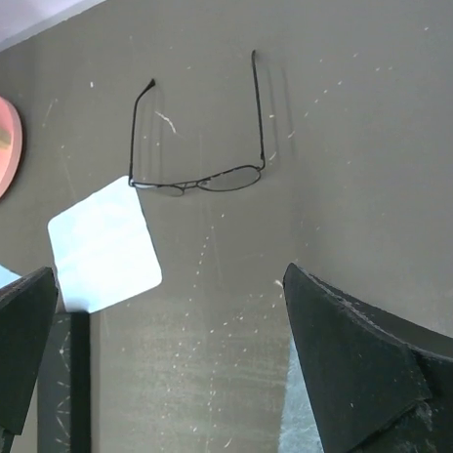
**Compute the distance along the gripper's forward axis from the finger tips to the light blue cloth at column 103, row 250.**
The light blue cloth at column 103, row 250: 7.2 inches.

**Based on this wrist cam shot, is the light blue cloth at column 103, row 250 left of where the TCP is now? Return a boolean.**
true

